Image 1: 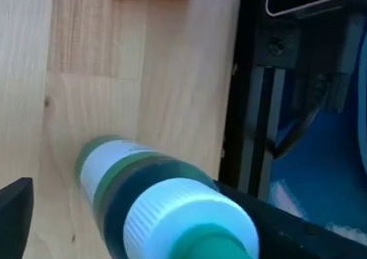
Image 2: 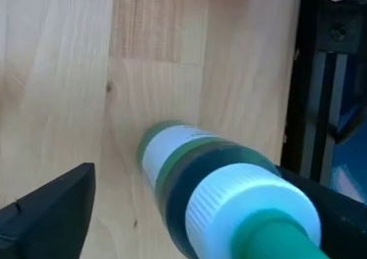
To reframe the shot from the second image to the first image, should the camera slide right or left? right
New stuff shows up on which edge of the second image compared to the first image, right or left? left
